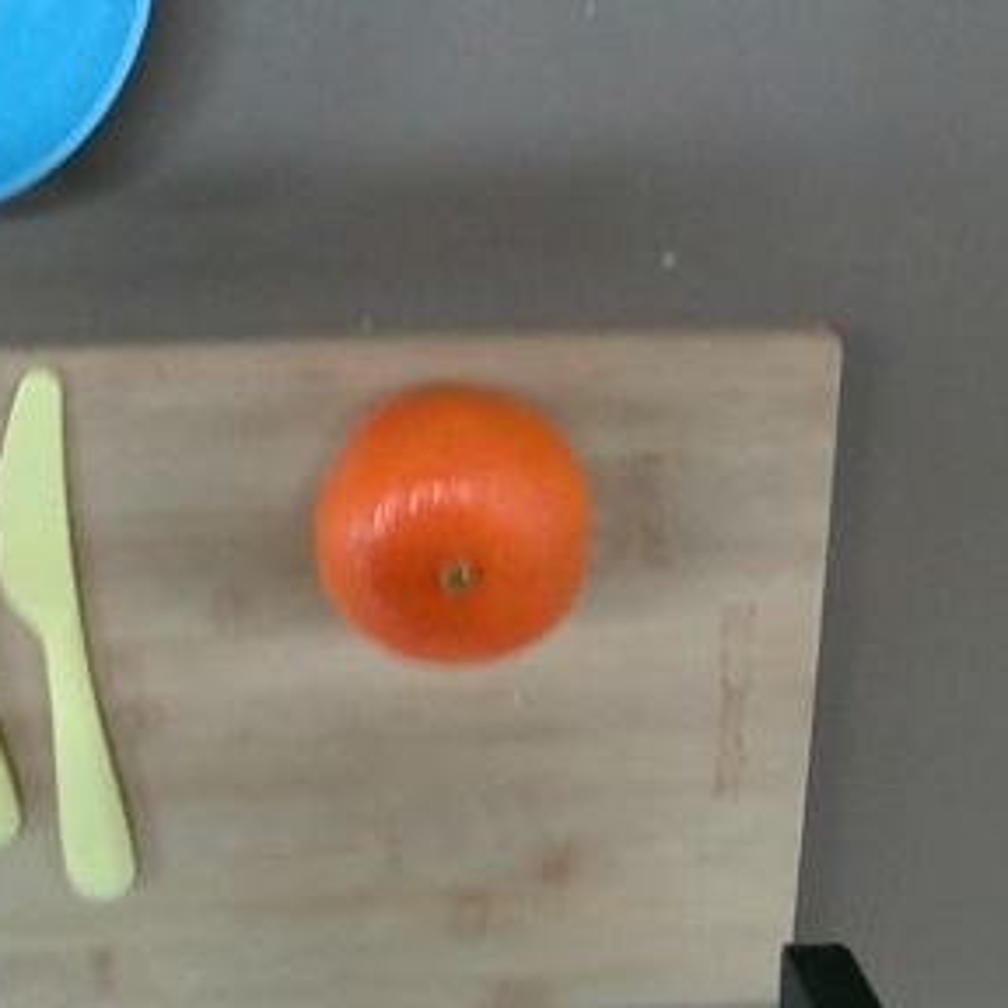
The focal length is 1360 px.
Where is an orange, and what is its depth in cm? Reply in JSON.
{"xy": [453, 502], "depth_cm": 34.1}
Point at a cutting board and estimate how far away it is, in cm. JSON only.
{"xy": [554, 831], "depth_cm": 43.9}
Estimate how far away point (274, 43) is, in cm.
36.7
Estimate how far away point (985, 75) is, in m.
0.378
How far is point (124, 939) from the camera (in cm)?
44.6
